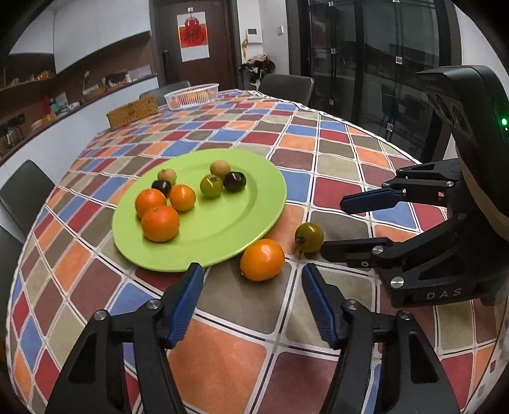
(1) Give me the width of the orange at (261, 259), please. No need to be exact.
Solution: About 4 cm.
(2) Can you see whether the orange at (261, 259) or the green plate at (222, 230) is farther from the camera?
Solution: The green plate is the farther one.
